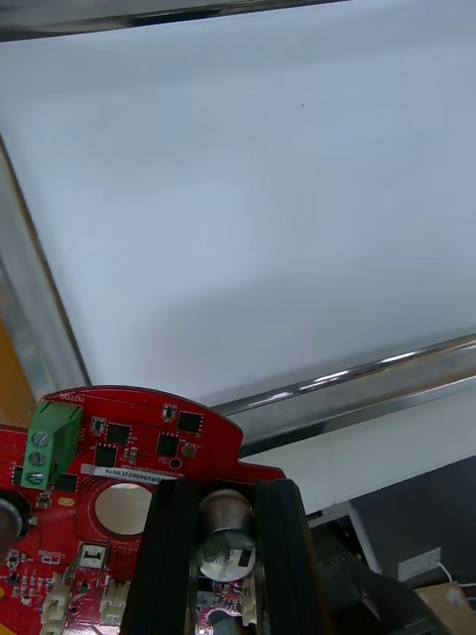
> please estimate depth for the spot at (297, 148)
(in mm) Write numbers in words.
Two hundred six millimetres.
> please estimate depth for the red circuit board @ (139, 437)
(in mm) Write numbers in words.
One hundred nine millimetres.
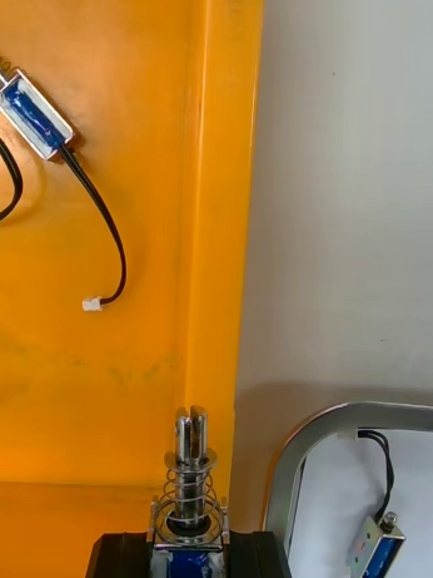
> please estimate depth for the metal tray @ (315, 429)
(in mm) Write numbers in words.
Two hundred one millimetres.
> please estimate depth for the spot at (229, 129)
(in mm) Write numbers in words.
One hundred thirty-eight millimetres.
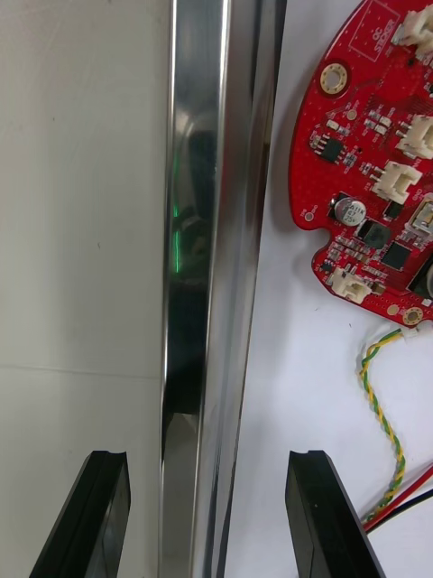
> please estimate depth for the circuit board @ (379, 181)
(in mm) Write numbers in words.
Eighty-six millimetres.
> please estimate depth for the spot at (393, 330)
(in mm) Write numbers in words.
One hundred twelve millimetres.
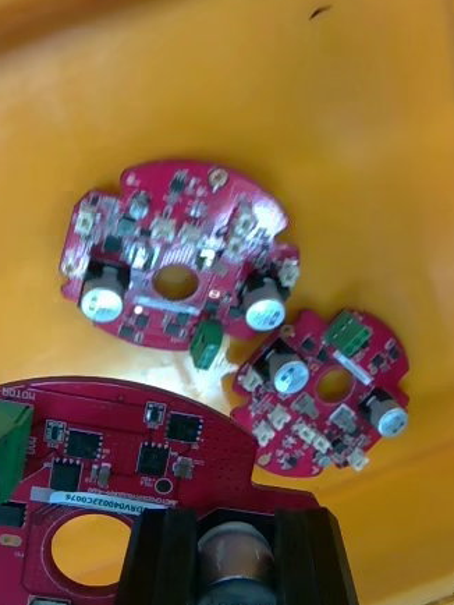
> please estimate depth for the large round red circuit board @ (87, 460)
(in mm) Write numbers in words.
One hundred twelve millimetres.
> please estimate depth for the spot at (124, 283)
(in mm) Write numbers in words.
Two hundred fourteen millimetres.
